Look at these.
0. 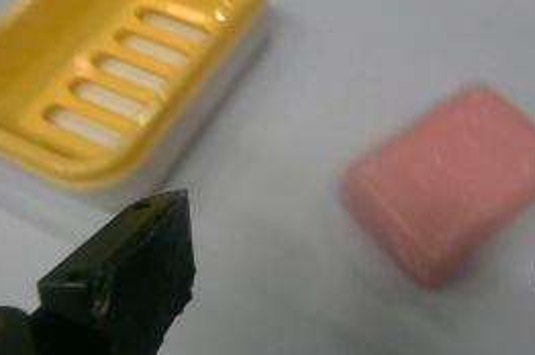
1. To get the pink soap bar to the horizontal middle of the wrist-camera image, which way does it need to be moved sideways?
Left
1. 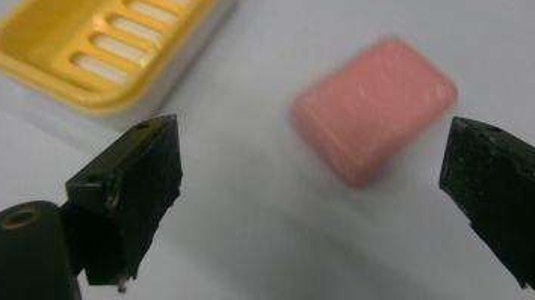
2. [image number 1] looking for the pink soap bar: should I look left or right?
Right
